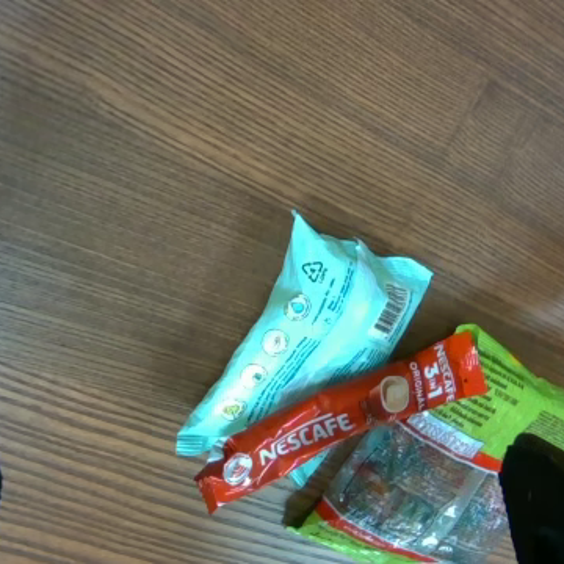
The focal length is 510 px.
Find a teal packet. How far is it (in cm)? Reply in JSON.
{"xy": [326, 331], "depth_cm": 22.9}
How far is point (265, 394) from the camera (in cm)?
23.6
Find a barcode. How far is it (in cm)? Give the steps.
Position in the image: (394, 310)
Opposite edges: (384, 335), (398, 287)
Apparent size = sqrt((398 - 384)^2 + (335 - 287)^2) = 50 px
Real size: about 2.4 cm
Depth = focal length * real size / apparent size = 510 * 2.4 / 50 = 24.5 cm
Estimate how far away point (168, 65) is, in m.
0.212
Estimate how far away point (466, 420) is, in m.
0.273
